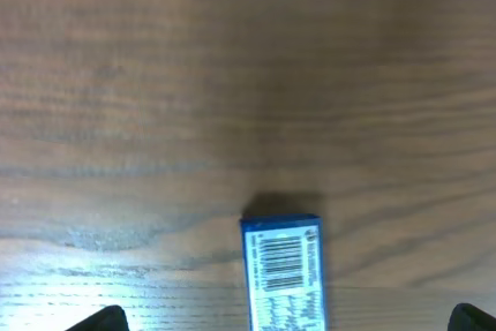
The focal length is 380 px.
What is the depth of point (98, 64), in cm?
17.6
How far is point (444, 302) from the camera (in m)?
0.22
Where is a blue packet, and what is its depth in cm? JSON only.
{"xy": [282, 238], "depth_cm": 17.6}
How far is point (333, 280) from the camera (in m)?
0.21
